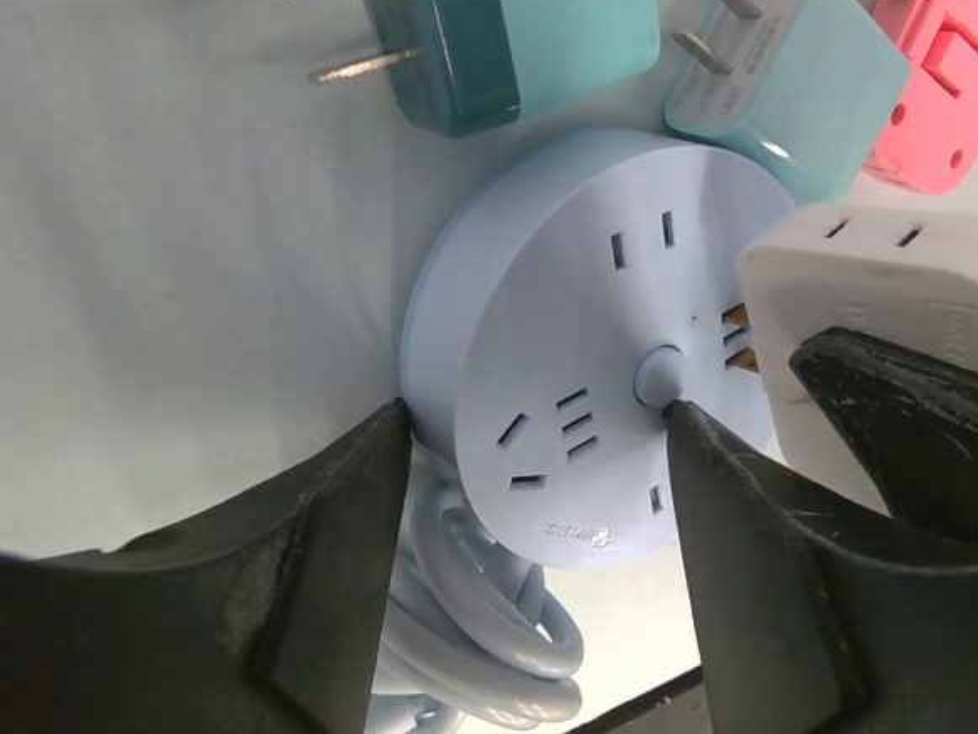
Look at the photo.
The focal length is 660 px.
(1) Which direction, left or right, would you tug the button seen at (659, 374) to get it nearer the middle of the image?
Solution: left
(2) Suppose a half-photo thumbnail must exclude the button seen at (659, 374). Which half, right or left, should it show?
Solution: left
